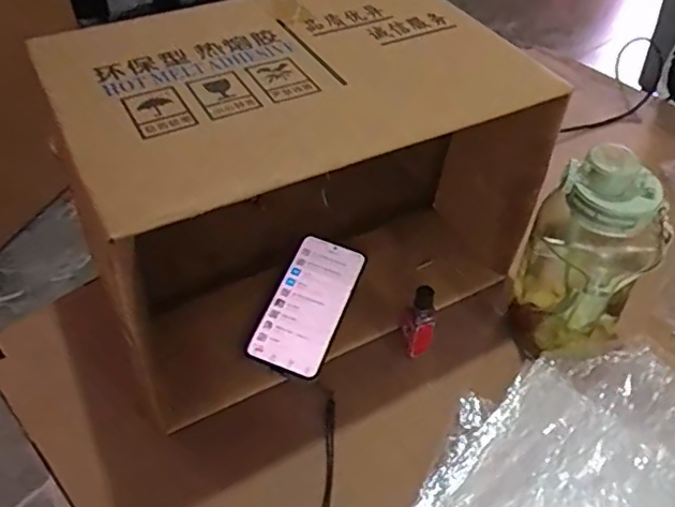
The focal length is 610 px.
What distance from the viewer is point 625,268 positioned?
0.531 meters

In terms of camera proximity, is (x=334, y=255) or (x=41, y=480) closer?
(x=334, y=255)

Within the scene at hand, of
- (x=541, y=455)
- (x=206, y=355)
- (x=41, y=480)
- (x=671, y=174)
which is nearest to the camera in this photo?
(x=541, y=455)

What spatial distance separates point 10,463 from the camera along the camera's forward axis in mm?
1249

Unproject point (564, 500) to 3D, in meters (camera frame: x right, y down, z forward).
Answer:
(0.185, 0.201, 0.498)

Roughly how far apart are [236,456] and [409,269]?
268 mm

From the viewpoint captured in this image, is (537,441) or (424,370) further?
(424,370)

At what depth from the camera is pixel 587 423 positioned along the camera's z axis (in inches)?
21.03

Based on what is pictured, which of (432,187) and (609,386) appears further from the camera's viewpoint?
(432,187)

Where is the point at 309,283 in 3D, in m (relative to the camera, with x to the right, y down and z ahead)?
(-0.029, 0.031, 0.637)

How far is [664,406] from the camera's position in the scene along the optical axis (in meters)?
0.540

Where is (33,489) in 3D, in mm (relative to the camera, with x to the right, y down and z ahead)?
(-591, 459, 1213)

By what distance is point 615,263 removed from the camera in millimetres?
531

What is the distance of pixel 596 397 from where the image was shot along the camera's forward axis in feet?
1.787

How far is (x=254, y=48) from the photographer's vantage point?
0.535 m

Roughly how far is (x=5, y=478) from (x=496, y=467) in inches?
43.28

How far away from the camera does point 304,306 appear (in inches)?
24.43

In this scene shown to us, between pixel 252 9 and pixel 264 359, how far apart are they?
358mm

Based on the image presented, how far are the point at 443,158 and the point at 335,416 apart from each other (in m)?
0.303

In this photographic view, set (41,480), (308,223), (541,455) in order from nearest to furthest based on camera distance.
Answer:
(541,455)
(308,223)
(41,480)

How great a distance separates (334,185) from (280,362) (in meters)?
0.184

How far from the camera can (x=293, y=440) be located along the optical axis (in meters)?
0.551

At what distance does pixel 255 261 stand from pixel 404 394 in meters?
0.209
